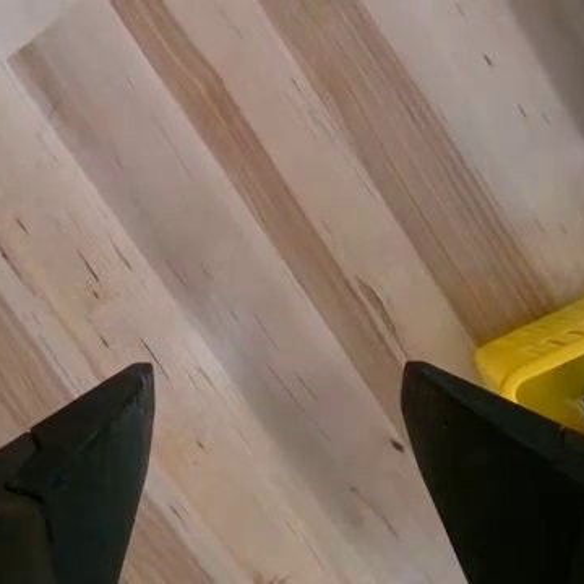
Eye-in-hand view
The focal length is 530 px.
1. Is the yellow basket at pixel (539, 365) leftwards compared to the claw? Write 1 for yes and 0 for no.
0
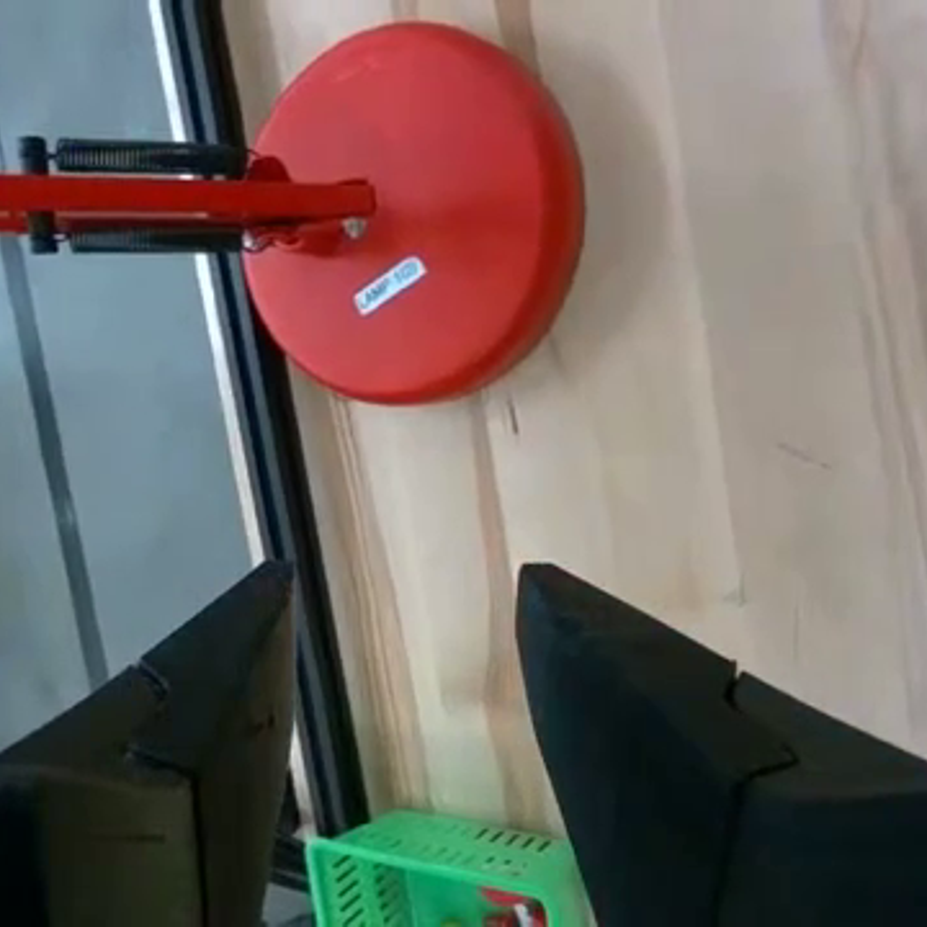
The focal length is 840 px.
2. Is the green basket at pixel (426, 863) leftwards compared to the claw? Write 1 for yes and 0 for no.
0
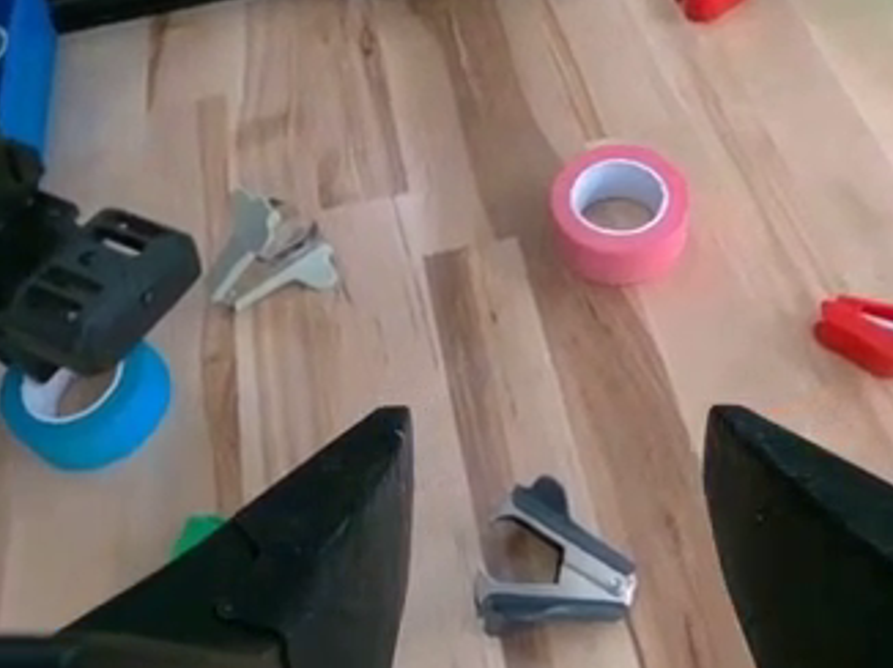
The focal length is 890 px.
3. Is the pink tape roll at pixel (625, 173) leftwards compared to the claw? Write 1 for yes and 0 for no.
0
